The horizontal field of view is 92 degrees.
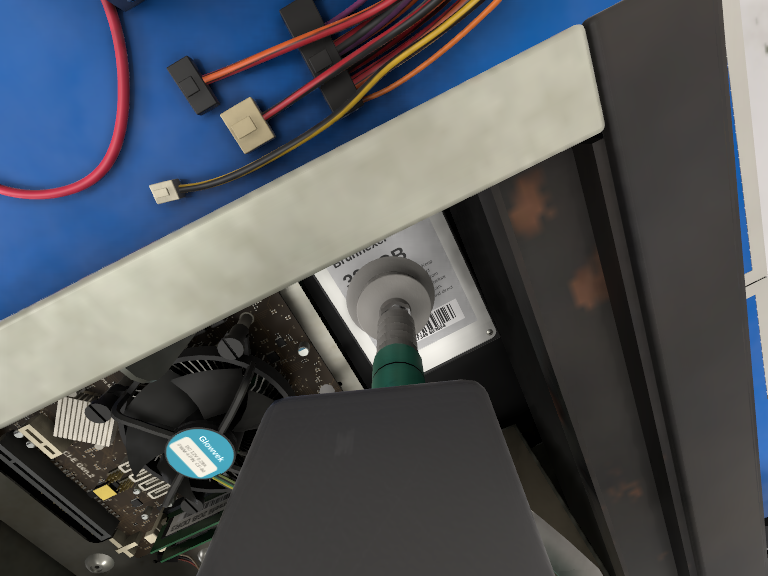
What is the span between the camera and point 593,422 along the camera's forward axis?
0.068 m

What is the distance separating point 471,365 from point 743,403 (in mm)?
202

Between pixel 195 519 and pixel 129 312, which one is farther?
pixel 195 519

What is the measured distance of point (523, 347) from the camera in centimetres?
20.2

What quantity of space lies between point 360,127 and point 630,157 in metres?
0.177

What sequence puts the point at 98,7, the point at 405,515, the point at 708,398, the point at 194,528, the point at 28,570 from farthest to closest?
the point at 28,570
the point at 194,528
the point at 98,7
the point at 708,398
the point at 405,515

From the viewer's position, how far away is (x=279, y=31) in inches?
7.15

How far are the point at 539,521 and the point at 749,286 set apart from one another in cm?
30.2

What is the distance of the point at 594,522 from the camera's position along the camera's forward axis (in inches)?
9.50

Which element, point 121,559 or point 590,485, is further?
point 121,559

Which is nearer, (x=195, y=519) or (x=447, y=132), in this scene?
(x=447, y=132)

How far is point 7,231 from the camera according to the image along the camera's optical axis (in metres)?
0.200

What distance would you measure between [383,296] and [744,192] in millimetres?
251

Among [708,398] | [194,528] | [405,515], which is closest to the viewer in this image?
[405,515]

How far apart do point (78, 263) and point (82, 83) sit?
0.309 feet

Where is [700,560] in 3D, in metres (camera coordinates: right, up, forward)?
(0.066, -0.057, 0.077)

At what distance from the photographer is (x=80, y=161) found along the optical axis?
0.192 meters

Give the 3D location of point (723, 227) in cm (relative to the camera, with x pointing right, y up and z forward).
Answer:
(4.5, 0.8, 5.0)

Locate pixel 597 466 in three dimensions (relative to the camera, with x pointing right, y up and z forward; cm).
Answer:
(4.2, -3.5, 7.3)

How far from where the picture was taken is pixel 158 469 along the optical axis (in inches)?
8.02

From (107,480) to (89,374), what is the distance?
0.823 ft

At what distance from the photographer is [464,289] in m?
0.189

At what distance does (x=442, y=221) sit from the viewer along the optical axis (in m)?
0.175
